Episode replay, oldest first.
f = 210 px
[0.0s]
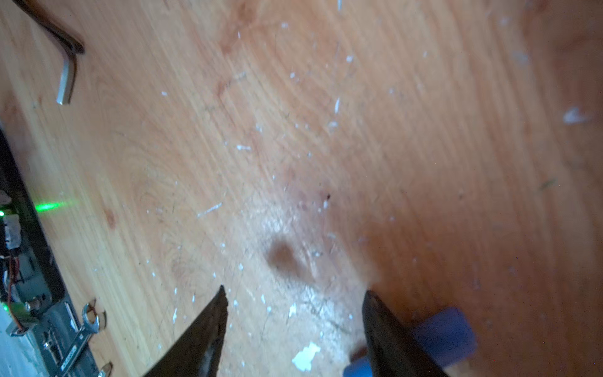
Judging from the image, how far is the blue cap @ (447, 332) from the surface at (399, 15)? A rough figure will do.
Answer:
11 cm
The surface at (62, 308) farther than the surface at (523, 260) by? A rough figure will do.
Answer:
15 cm
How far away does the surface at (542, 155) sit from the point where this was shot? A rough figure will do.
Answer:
7 cm
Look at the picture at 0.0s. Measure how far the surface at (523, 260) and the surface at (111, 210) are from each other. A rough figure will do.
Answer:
25 cm
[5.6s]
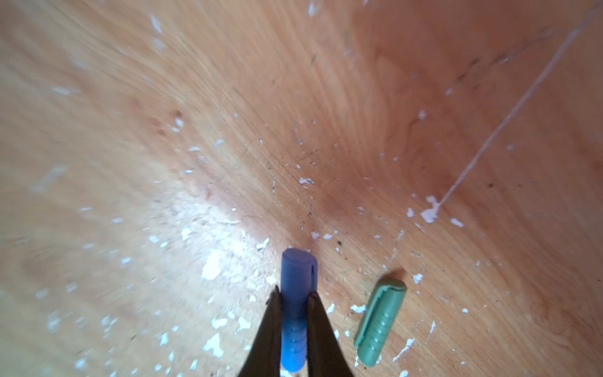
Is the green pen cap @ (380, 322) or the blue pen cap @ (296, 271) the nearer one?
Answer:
the blue pen cap
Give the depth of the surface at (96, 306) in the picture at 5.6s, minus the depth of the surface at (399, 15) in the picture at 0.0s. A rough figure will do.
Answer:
5 cm
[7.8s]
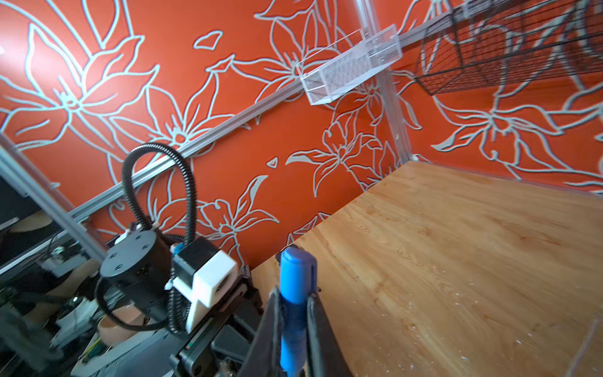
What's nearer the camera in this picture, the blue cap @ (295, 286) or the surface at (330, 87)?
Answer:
the blue cap @ (295, 286)
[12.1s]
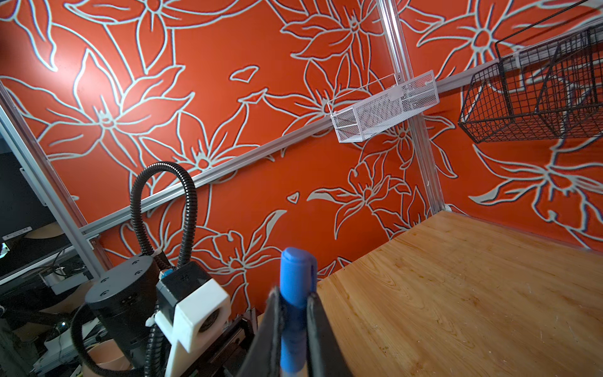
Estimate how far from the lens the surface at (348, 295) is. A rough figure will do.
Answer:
57 cm
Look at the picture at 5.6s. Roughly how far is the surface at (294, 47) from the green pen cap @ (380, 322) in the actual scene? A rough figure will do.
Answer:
16 cm
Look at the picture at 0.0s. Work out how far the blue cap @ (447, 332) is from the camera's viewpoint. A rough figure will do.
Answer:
8 cm
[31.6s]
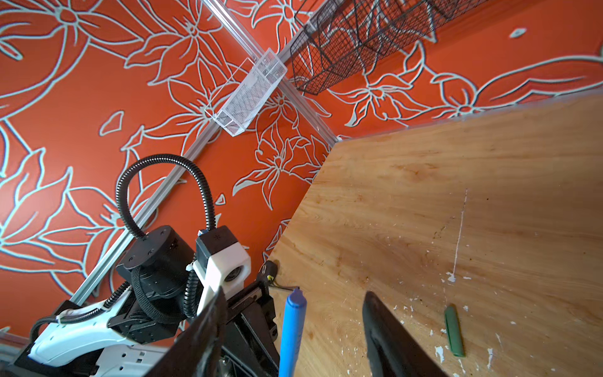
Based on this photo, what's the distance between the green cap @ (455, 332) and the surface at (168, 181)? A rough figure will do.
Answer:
75 cm
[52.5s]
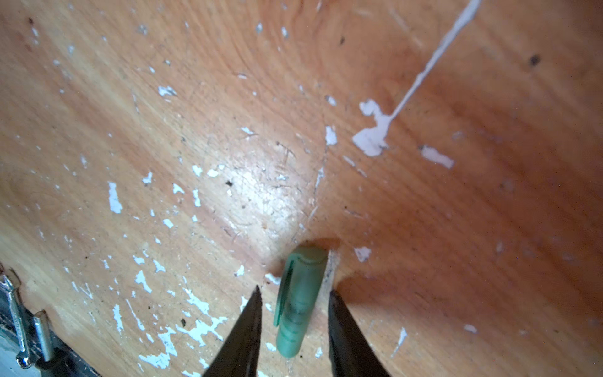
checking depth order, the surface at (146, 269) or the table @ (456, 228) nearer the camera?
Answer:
the table @ (456, 228)
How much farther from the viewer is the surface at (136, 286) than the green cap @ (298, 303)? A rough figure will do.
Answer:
5 cm
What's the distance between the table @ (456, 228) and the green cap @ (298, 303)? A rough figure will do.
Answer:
7 cm
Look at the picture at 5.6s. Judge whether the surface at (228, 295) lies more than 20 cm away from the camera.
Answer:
no
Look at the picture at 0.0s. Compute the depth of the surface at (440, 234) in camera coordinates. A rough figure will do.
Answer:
8 cm
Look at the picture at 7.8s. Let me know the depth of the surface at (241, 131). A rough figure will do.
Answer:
66 cm
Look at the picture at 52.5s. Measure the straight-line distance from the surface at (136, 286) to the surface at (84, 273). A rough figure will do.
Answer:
5 cm
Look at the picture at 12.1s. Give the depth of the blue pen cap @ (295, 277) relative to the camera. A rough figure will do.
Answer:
9 cm
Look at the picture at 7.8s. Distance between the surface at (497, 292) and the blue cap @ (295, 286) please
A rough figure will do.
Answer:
46 cm
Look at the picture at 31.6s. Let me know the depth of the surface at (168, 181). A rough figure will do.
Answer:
66 cm
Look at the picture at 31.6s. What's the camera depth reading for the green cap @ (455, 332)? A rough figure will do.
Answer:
30 cm
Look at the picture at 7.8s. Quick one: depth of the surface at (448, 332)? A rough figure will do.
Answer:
34 cm
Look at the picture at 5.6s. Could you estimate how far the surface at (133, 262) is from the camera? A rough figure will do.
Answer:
12 cm
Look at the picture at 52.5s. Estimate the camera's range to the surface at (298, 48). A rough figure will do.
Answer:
7 cm
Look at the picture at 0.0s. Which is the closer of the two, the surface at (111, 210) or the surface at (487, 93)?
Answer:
the surface at (487, 93)
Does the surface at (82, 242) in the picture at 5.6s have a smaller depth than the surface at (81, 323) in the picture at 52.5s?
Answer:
yes
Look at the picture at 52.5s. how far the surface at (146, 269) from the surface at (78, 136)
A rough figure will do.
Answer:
8 cm
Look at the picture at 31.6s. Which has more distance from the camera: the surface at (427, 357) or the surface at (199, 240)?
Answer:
the surface at (199, 240)
